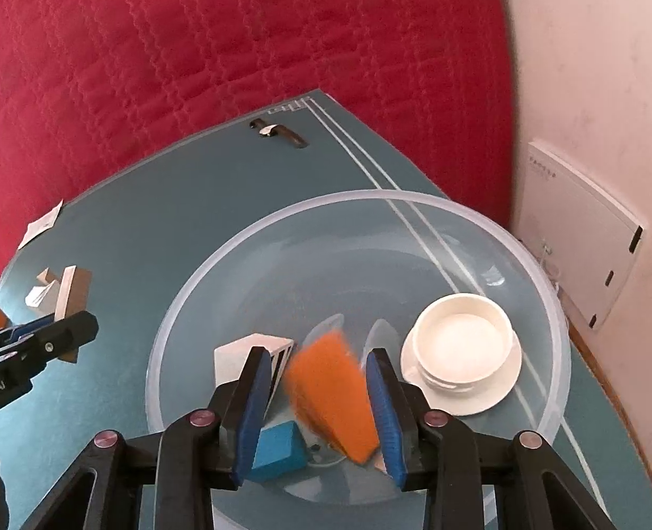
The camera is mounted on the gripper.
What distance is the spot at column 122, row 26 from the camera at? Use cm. 41.5 centimetres
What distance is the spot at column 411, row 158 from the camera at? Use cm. 73.8 centimetres
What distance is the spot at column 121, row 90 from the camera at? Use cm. 50.4 centimetres
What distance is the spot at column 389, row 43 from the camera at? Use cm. 55.7 centimetres
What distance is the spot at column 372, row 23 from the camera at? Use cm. 52.5 centimetres
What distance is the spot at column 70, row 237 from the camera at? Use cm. 42.8 centimetres
